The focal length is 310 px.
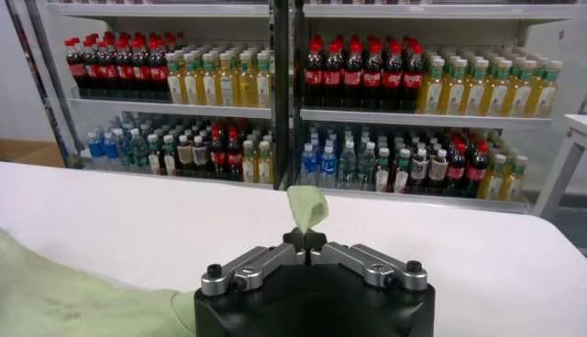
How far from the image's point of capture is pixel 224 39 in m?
1.21
